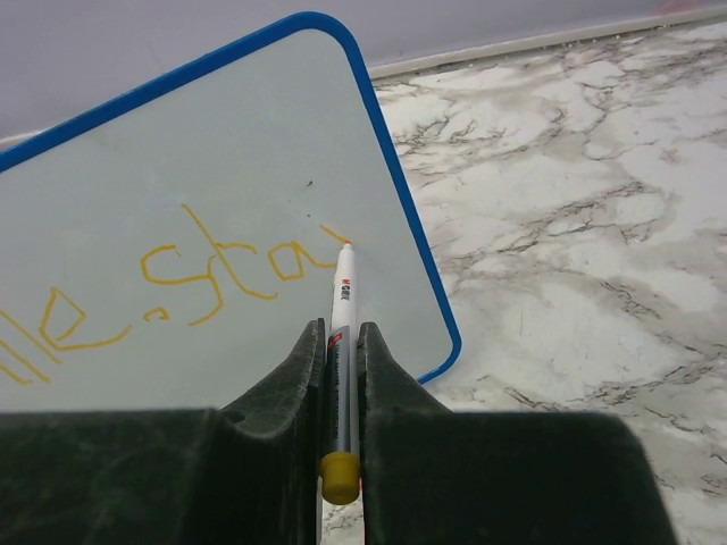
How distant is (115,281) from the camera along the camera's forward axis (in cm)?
19.1

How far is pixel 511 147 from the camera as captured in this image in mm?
392

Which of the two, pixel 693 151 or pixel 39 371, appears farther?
pixel 693 151

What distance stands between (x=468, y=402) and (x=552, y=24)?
41.6 cm

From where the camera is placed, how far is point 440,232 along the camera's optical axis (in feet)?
1.179

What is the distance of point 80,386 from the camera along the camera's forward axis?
21.1 centimetres

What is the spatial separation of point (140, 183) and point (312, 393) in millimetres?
129

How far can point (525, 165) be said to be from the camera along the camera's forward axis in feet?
1.238

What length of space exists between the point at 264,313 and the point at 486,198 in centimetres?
22.6

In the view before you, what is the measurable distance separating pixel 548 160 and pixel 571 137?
33 mm

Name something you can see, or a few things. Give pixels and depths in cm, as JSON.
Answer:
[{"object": "white marker", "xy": [344, 283], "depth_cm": 17.6}]

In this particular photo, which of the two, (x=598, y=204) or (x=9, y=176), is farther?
(x=598, y=204)

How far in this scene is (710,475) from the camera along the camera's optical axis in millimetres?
238

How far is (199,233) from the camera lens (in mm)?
190

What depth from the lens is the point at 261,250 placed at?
202mm

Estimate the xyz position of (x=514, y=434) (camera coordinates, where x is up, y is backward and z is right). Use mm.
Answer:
(-12, -34, 11)

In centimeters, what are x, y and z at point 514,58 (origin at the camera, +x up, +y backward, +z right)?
(22.7, -46.1, 15.3)

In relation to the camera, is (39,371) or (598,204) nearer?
(39,371)
